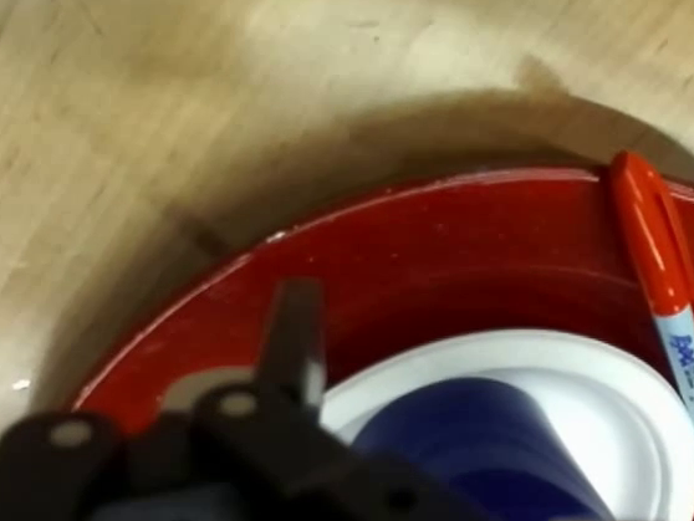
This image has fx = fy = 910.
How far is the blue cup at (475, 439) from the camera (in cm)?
23.3
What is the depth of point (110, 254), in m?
0.22
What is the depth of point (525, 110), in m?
0.23
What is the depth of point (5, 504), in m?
0.10
